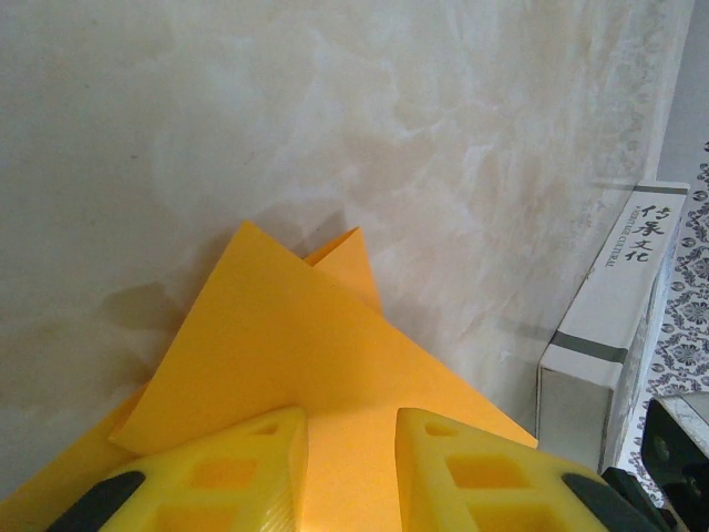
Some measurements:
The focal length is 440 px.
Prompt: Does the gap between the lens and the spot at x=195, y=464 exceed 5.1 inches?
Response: No.

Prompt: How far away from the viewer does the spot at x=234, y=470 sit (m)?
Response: 0.072 meters.

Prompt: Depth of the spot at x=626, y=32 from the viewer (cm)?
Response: 26.3 centimeters.

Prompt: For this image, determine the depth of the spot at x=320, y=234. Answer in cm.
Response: 9.3 centimeters.

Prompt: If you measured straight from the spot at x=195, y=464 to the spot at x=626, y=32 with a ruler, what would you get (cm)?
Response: 32.7 centimeters.

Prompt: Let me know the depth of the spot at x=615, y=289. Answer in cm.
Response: 29.4 centimeters.

